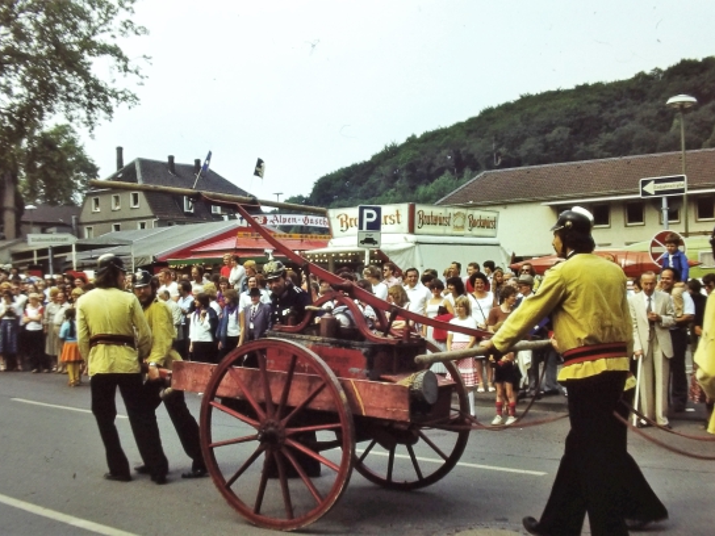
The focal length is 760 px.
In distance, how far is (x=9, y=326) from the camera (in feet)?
55.9

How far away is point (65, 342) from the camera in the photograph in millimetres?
14961

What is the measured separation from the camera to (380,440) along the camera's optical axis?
5.36 meters

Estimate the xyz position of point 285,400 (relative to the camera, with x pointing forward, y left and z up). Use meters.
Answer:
(5.19, 0.49, -0.90)

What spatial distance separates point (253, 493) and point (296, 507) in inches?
23.7

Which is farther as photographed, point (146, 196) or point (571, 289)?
point (146, 196)

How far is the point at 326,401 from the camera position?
500 cm

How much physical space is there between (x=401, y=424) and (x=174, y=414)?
2516 millimetres

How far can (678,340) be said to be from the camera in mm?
9530

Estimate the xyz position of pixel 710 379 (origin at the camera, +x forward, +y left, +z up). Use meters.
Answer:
(4.08, -1.90, -0.60)

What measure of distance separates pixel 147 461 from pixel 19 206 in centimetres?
6691

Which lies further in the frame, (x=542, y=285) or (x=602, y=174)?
(x=602, y=174)

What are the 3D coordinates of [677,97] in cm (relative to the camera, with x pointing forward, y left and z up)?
(1287, -542, 288)

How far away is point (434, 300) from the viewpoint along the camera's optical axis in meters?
11.4

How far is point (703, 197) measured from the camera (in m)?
41.4

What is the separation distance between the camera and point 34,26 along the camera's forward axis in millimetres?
27234

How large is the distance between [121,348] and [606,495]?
4170mm

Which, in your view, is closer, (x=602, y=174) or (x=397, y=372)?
(x=397, y=372)

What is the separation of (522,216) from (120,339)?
42.5m

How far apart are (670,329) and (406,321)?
17.3 feet

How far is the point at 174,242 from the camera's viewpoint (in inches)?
1381

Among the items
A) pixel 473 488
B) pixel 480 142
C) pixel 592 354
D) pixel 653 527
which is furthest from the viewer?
pixel 480 142

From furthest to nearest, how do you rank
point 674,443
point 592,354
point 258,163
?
point 258,163 > point 674,443 > point 592,354
